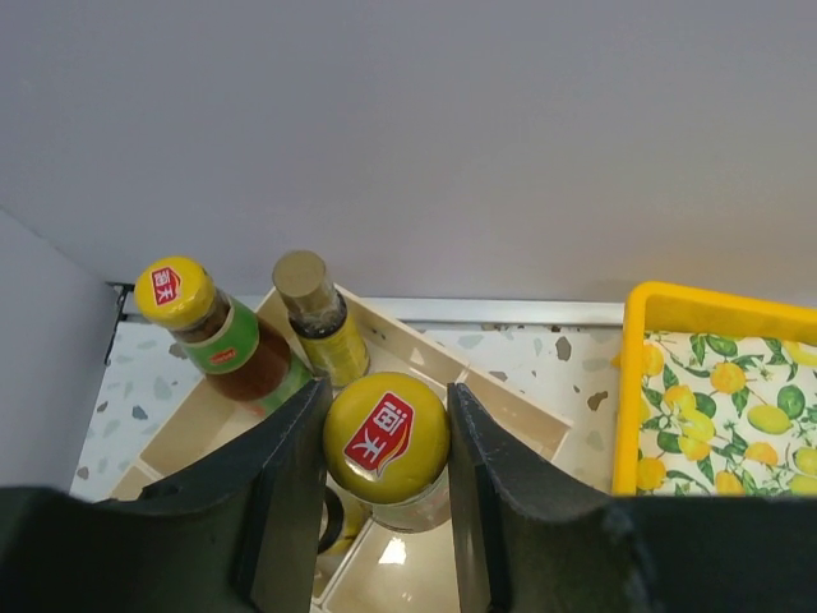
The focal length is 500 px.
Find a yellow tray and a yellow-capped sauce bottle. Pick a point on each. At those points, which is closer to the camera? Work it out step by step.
Yellow tray: at (668, 307), depth ≈ 35.7 cm
Yellow-capped sauce bottle: at (243, 356), depth ≈ 26.7 cm
Compare the depths: 26.7 < 35.7
Closer to the camera: yellow-capped sauce bottle
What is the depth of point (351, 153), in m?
0.284
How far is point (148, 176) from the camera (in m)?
0.314
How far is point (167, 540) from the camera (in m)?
0.047
